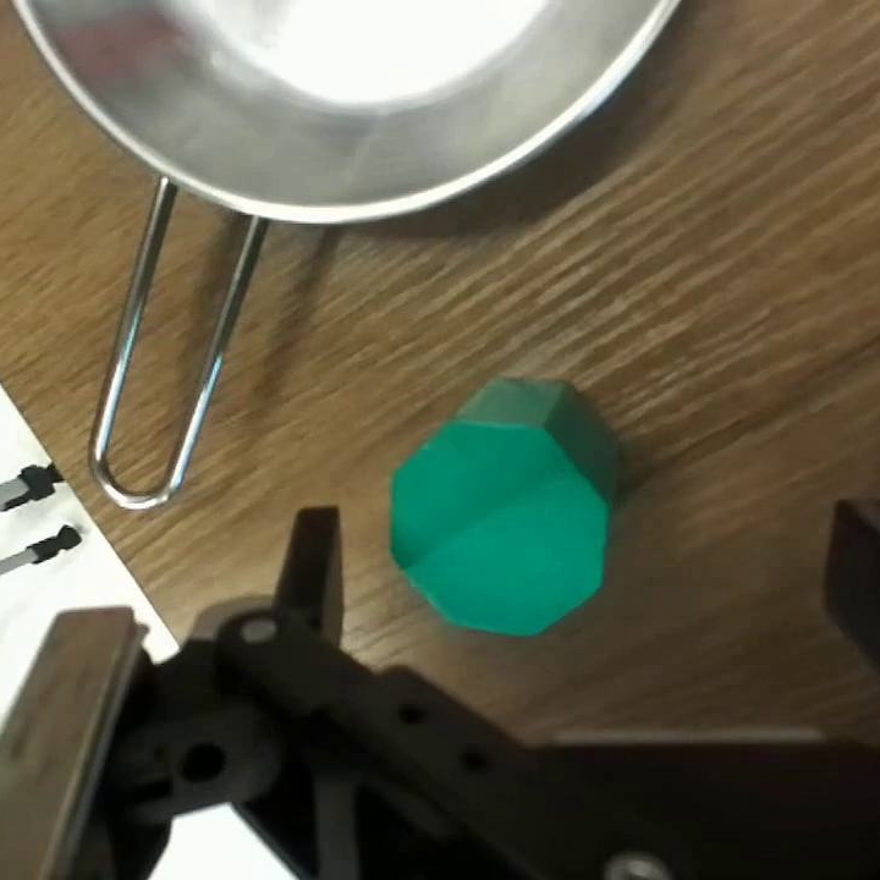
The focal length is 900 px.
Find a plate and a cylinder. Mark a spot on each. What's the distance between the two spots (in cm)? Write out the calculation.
Plate: at (341, 183), depth ≈ 17.4 cm
Cylinder: at (500, 526), depth ≈ 15.8 cm
Difference across the image ≈ 7.1 cm
Depth difference = 17.4 − 15.8 = 1.6 cm
Distance = √(difference across the image² + depth difference²) = √(7.1² + 1.6²) = 7.3 cm
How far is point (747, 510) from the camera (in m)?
0.190
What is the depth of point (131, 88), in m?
0.181
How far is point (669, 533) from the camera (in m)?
0.195
